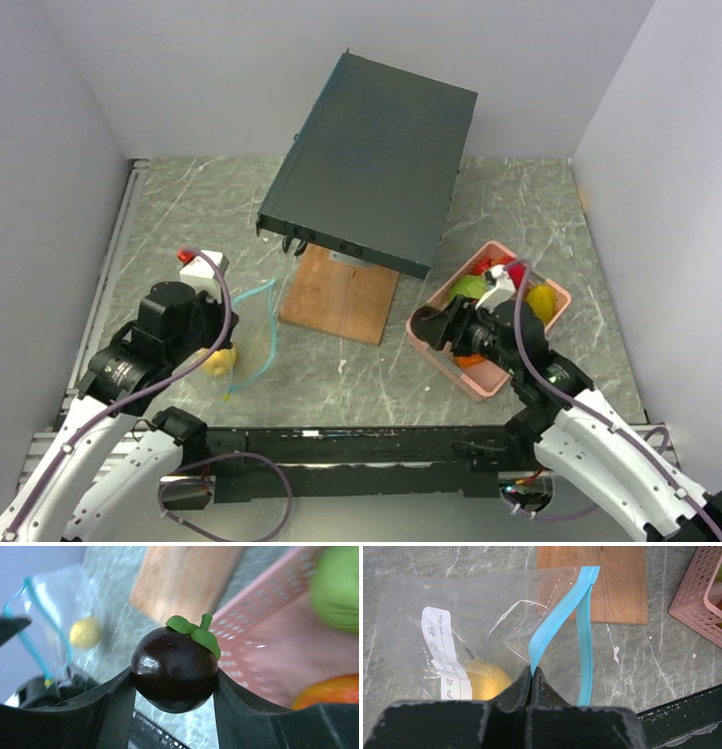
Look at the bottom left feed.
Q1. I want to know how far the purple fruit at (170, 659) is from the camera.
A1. 4.4 in

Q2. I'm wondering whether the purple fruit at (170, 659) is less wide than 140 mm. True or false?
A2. True

